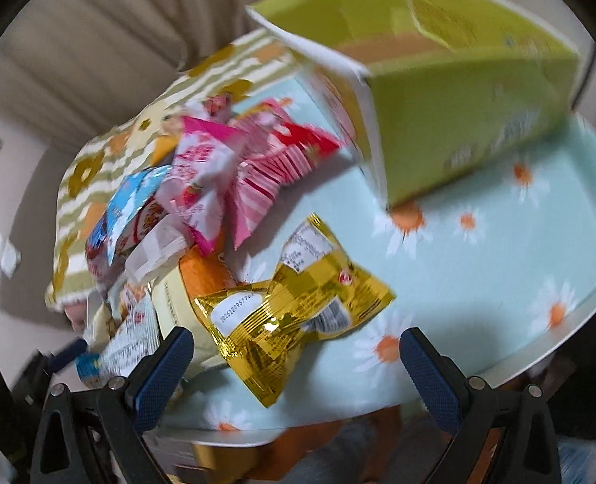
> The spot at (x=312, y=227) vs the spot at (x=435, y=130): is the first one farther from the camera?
yes
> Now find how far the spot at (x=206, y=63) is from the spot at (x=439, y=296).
130.8 cm
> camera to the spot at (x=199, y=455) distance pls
38.6 cm
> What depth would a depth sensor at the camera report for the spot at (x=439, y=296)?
15.1 cm
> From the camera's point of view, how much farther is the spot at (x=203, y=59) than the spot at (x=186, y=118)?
79.6 cm
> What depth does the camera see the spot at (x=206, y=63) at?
90.2 cm
